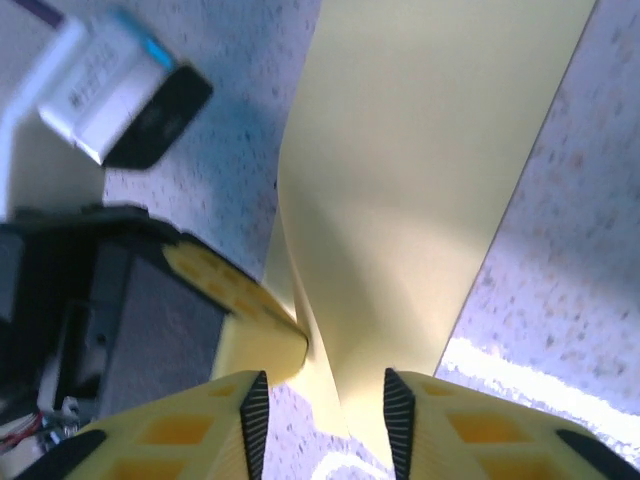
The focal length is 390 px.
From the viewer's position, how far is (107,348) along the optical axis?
0.407 feet

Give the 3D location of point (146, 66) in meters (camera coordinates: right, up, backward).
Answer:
(-0.050, 0.050, -0.110)

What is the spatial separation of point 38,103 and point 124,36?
1.20 inches

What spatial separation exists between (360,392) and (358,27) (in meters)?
0.152

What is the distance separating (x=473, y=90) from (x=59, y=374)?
0.164 metres

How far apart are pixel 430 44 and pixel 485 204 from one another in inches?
2.31

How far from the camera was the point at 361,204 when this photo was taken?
16.0cm

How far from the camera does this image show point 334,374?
0.595 ft

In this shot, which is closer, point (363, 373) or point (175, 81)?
point (175, 81)

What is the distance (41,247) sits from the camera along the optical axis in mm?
101

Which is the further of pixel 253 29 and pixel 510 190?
pixel 253 29

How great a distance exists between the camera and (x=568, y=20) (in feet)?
0.365

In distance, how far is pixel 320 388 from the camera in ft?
0.616

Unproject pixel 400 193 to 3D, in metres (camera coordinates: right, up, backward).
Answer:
(0.030, 0.019, -0.150)

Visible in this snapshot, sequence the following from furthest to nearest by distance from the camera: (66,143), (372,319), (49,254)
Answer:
(372,319)
(66,143)
(49,254)

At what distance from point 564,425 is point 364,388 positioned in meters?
0.116

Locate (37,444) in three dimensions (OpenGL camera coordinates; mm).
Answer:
(-315, -223, -431)

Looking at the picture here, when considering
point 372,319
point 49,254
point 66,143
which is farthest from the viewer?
point 372,319

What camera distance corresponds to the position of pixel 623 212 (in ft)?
0.360

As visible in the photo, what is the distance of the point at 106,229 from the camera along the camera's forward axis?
0.130 meters

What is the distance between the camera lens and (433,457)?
2.44 inches

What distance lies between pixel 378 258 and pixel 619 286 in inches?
3.11

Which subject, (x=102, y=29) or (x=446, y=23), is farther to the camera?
(x=446, y=23)
